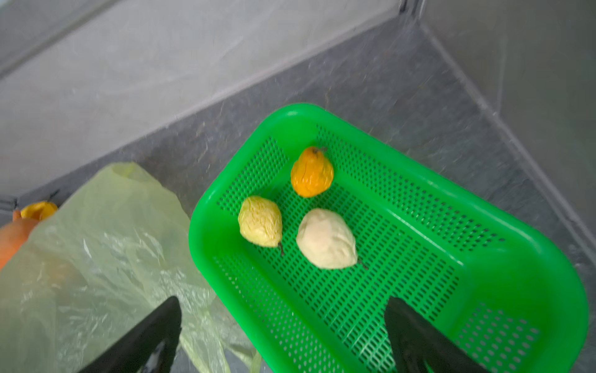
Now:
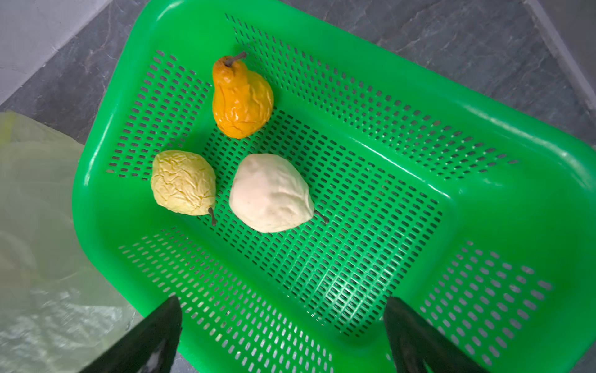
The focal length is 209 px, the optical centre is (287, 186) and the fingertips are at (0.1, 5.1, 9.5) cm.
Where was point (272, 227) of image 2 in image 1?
[327, 262]
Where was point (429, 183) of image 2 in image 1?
[448, 253]
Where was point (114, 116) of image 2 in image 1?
[233, 169]
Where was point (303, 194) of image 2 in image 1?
[352, 243]
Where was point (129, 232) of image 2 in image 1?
[217, 249]
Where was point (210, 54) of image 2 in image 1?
[296, 142]
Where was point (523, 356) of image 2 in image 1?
out of view
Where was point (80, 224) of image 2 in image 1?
[192, 235]
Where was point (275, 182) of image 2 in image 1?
[336, 229]
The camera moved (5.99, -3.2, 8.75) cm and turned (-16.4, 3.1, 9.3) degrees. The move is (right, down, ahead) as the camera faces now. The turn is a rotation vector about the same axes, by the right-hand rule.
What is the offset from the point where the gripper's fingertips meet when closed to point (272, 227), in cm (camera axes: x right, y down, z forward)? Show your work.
Match in image 1: (327, 262)
Lens distortion: small
Corrected for the turn = (327, 262) rotated by (16.4, -3.1, -9.3) degrees = (320, 193)
Shift in x = 320 - 272 = 48 px
Pixels from centre = 320 - 287 = 33 px
Depth = (focal length * move right - pixels from centre * move ahead) / shift = (209 * 5.99 - 33 * 8.75) / 48 = (1251.91 - 288.75) / 48 = 963.16 / 48 = 20.1 cm
Right of the camera: about -1.5 cm
Down from the camera: about 3.6 cm
Offset = (right, down, depth) - fingertips = (-1.5, 3.6, 20.1) - (0.1, 5.1, 9.5) = (-1.6, -1.5, 10.6) cm
Between the fingers? no
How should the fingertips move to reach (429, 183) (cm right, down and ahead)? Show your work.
Match in image 1: (448, 253)
Lens distortion: small, but non-square pixels can throw off triangulation
Depth by eye: about 21.0 cm
Right of the camera = (x - centre x) * depth / focal length = (429 - 287) * 21.0 / 209 = 14.3 cm
Down from the camera = (y - centre y) * depth / focal length = (183 - 186) * 21.0 / 209 = -0.3 cm
Offset = (right, down, depth) - fingertips = (14.3, -0.3, 21.0) - (0.1, 5.1, 9.5) = (14.2, -5.4, 11.5) cm
Between the fingers? no
